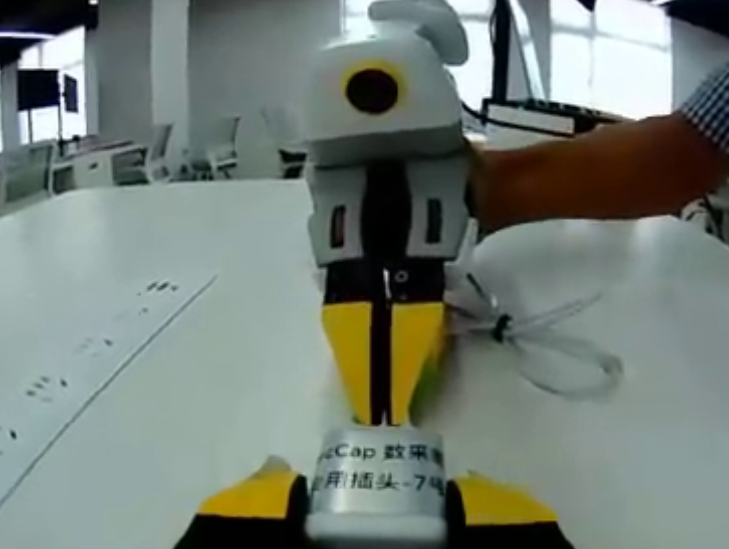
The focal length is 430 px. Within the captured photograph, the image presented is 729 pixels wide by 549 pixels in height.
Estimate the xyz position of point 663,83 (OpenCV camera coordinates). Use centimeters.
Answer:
(339.1, -215.9, 355.4)

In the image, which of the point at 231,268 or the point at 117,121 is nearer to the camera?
the point at 231,268

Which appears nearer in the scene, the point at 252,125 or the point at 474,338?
the point at 474,338

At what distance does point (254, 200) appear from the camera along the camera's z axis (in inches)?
22.12

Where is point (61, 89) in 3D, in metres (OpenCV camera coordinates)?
(-2.746, -1.675, 2.840)

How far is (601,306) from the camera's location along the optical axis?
25.7 centimetres

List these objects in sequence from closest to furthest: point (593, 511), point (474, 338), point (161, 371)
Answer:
1. point (593, 511)
2. point (161, 371)
3. point (474, 338)

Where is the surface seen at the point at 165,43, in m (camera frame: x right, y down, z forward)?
(-1.905, -2.216, 3.305)

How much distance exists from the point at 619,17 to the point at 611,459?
515.1 cm

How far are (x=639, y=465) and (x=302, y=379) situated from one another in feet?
0.503

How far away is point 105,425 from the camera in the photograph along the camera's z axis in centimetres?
15.2

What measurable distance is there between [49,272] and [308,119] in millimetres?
308

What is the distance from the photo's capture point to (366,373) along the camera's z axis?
0.157 m

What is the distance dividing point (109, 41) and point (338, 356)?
4.479 meters

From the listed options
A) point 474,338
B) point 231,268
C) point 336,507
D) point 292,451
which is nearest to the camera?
point 336,507

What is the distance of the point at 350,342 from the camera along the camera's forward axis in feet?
0.537

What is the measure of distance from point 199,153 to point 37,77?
2111mm

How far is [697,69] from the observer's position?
3.367 metres

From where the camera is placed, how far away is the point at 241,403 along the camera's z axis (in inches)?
6.88

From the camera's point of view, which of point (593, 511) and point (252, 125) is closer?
point (593, 511)

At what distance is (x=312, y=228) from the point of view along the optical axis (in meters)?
0.200

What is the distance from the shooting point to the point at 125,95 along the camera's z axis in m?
3.302

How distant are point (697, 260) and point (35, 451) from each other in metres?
0.544
